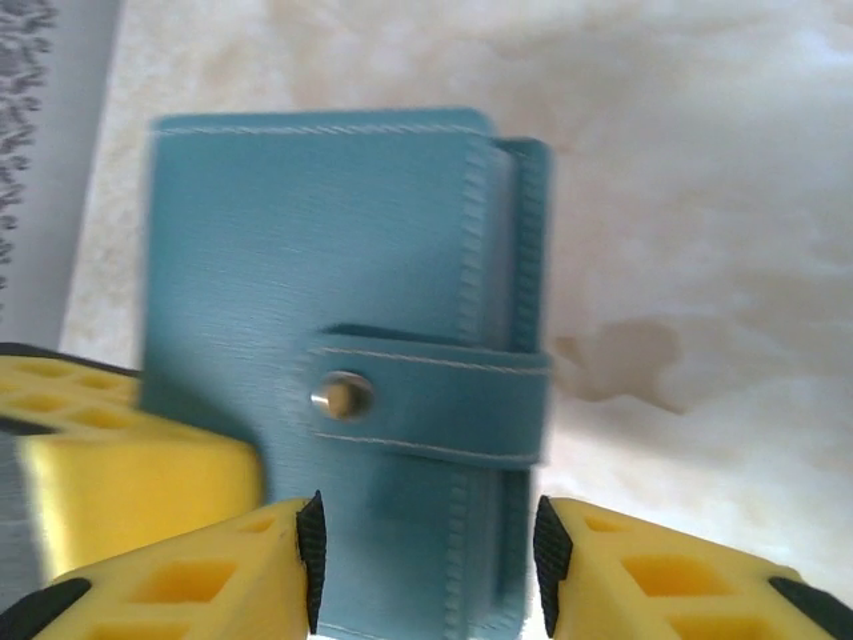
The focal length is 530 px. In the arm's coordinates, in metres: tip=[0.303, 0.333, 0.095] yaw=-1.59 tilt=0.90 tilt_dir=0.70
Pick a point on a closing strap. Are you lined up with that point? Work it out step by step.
Closing strap: pixel (440, 400)
Spot straight below the gripper: (449, 519)
Gap right in the image ≈ 0.003 m
Gap up in the image ≈ 0.022 m
Image right, in the arm's axes = (cos(yaw), sin(yaw)) = (cos(-1.59), sin(-1.59)) = (-0.019, -1.000)
Image up, in the arm's axes = (-sin(yaw), cos(yaw)) = (1.000, -0.019)
Move = gap right * image right + gap up * image up = 0.003 * (-0.019, -1.000) + 0.022 * (1.000, -0.019) = (0.022, -0.003) m
Target = tip + move = (0.303, 0.333) + (0.022, -0.003) = (0.325, 0.330) m
Length of the move = sqrt(0.022^2 + (-0.003)^2) = 0.022 m
Lined up (within 0.02 m)? 0.022 >= 0.02, so no
